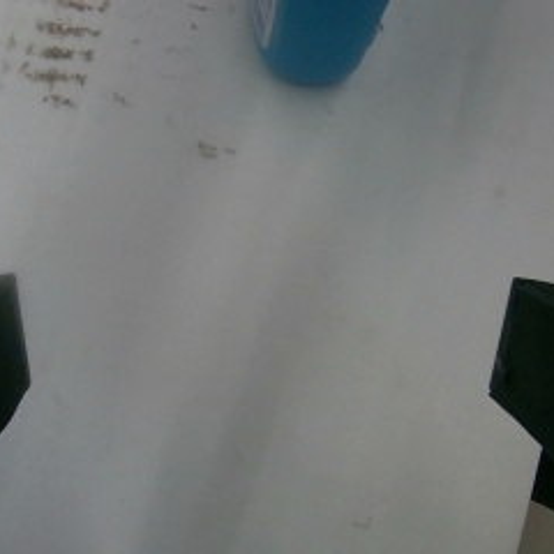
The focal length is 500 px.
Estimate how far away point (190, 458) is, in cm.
19.9
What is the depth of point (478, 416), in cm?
19.7
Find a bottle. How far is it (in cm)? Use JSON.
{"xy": [315, 33], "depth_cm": 17.1}
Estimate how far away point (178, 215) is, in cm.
20.9
